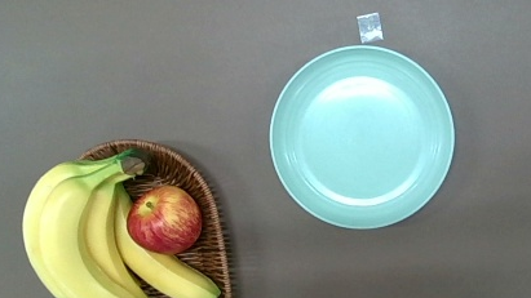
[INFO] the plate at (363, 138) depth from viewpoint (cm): 55.5
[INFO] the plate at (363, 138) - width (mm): 199
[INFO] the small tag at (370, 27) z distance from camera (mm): 545
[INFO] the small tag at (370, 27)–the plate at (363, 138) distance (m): 0.121
